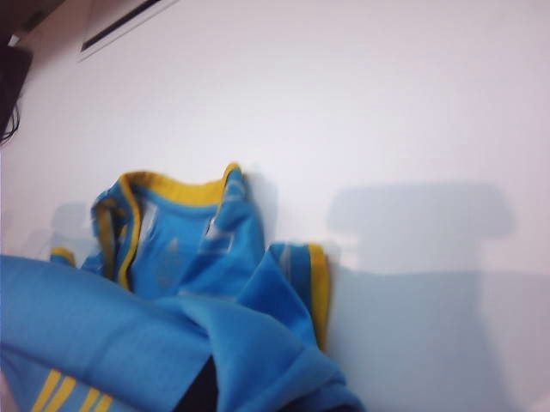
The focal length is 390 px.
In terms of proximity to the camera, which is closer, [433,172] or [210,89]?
[433,172]

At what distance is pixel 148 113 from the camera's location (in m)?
0.39

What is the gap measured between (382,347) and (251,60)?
229 mm

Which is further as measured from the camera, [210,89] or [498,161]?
[210,89]

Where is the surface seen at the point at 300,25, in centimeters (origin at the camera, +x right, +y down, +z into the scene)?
(1.5, -13.1, 28.7)

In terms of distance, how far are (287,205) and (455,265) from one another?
10.9cm

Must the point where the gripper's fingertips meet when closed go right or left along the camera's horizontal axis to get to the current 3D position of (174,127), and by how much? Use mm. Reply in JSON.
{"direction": "left", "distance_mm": 86}

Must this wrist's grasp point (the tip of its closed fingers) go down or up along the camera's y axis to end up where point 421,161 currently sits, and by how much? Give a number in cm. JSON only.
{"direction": "up", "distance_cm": 6.0}

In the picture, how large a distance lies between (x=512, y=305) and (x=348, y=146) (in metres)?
0.12

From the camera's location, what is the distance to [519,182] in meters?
0.18

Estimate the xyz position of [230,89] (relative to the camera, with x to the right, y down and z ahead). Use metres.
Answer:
(-0.040, -0.093, 0.317)

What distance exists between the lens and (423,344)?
18.6 cm

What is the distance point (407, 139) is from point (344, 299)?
0.10m

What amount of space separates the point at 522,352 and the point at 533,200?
65 millimetres

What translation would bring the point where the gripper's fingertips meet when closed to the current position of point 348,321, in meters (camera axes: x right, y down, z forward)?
(0.046, 0.026, 0.117)

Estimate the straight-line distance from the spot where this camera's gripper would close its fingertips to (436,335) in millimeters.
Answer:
123

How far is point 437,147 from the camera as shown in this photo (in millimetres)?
206

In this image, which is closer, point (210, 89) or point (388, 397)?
point (388, 397)

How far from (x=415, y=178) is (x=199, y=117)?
0.650 ft

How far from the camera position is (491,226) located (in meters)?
0.18

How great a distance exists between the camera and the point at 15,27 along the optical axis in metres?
0.74

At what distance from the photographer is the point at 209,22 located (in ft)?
1.17

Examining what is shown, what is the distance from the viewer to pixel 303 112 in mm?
267

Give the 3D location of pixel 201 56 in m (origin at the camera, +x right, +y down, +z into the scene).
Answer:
(-0.070, -0.133, 0.351)

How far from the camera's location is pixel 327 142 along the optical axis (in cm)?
24.9
